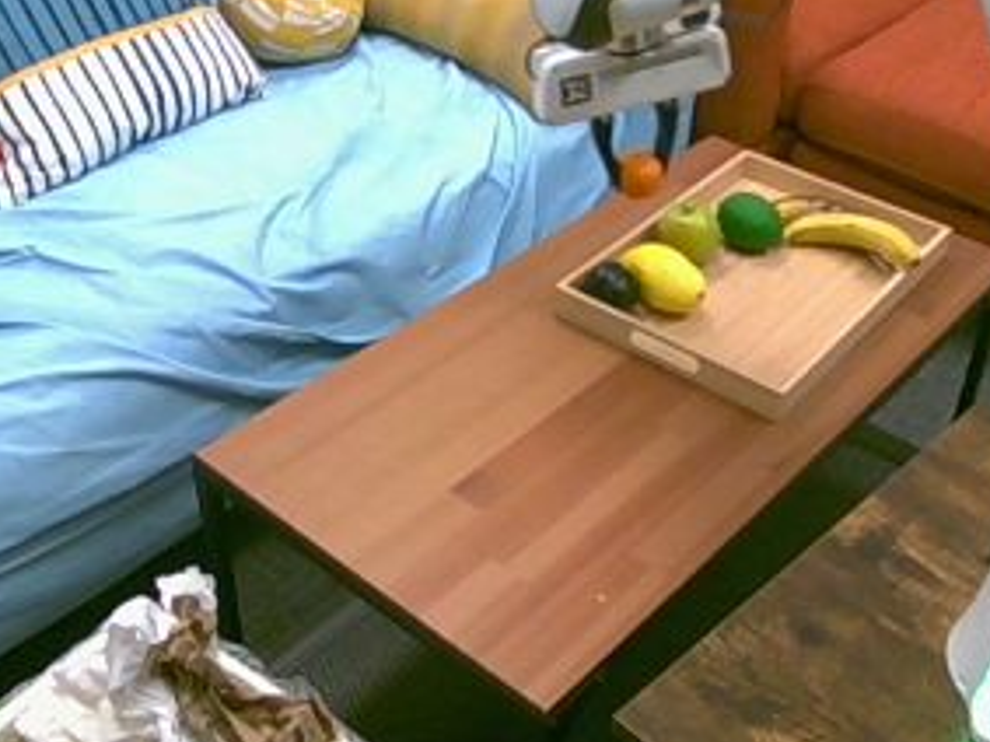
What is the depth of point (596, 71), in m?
1.374
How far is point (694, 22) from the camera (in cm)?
135.1
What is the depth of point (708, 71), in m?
1.400
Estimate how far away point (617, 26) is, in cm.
119.9
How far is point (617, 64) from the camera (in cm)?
137.5
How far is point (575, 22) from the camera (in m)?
1.195
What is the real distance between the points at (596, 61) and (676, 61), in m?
0.086
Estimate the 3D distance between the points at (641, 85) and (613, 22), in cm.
20.6
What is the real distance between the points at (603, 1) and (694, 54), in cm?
25.5
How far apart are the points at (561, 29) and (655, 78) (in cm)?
20.9
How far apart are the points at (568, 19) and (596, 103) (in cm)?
20.2
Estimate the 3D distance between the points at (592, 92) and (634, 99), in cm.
4.6
